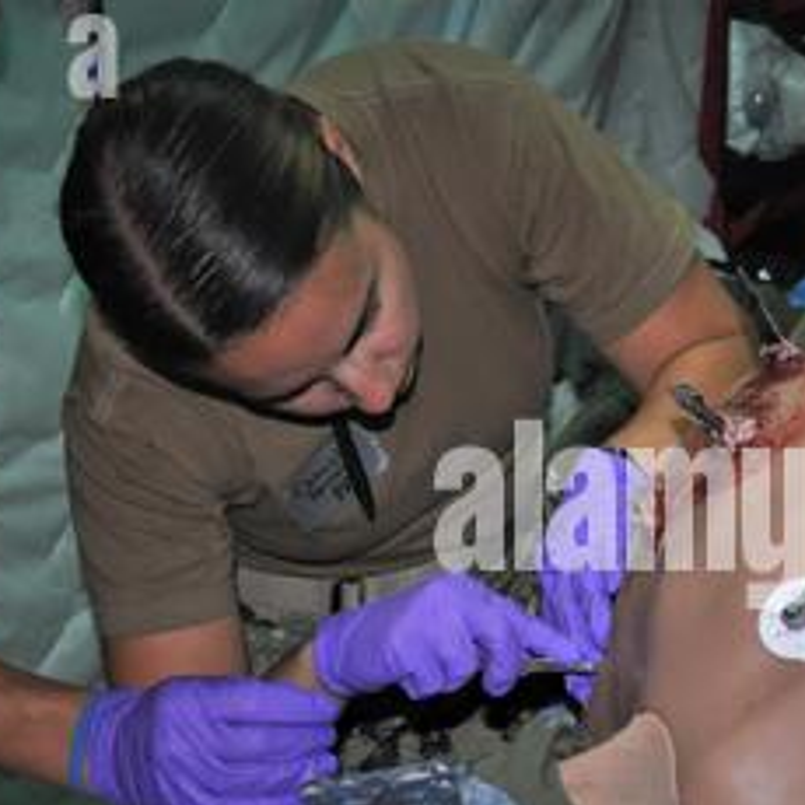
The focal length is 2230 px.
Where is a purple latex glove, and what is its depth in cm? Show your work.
Location: (432, 642)
Endpoints: (313, 649), (572, 642)
Size in pixels = √((572 − 313)² + (649 − 642)²) = 259 px
Real size ≈ 19.2 cm
Depth = focal length × real size / size in pixels = 2230 × 19.2 / 259 = 165.3 cm
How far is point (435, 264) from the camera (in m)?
1.815
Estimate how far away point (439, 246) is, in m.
1.812
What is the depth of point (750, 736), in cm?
147.2
